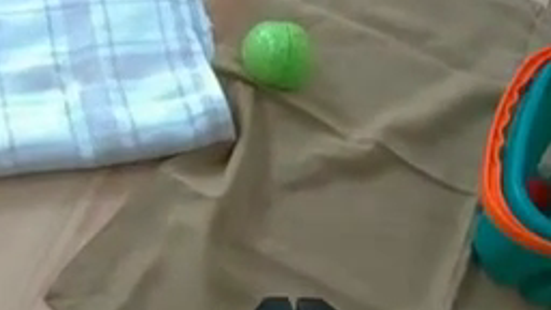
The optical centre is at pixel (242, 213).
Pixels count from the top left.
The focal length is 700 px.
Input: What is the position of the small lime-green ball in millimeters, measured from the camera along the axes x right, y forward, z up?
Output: (25, 489, 115)
